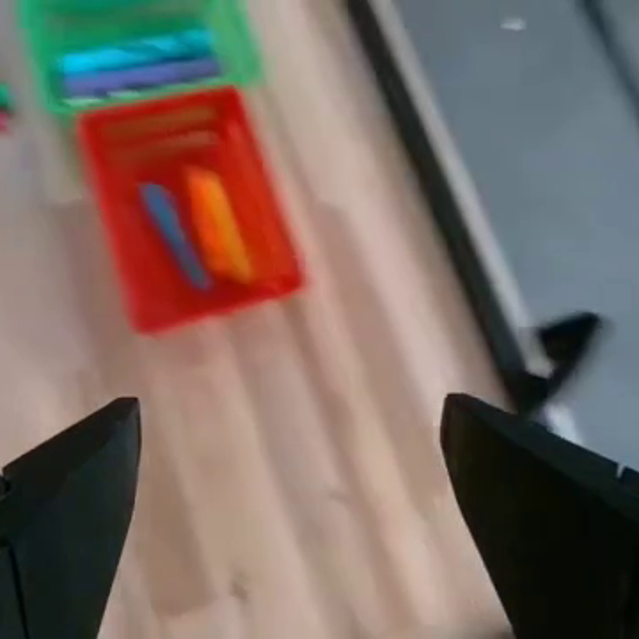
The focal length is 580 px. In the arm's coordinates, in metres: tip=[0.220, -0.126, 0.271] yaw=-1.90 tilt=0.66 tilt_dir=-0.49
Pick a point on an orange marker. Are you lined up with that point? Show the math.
Orange marker: at (217, 224)
Going straight down, the gripper lands at: (205, 469)
Gap right in the image ≈ 0.004 m
Gap up in the image ≈ 0.168 m
Image right, in the arm's axes = (cos(yaw), sin(yaw)) = (cos(-1.90), sin(-1.90)) = (-0.323, -0.946)
Image up, in the arm's axes = (-sin(yaw), cos(yaw)) = (0.946, -0.323)
Move = gap right × image right + gap up × image up = 0.004 × (-0.323, -0.946) + 0.168 × (0.946, -0.323) = (0.158, -0.058) m
New position = tip + move = (0.220, -0.126) + (0.158, -0.058) = (0.378, -0.184) m
Distance to move = √(0.158² + (-0.058)²) = 0.168 m
Lined up (within 0.02 m)? 0.168 ≥ 0.02, so no
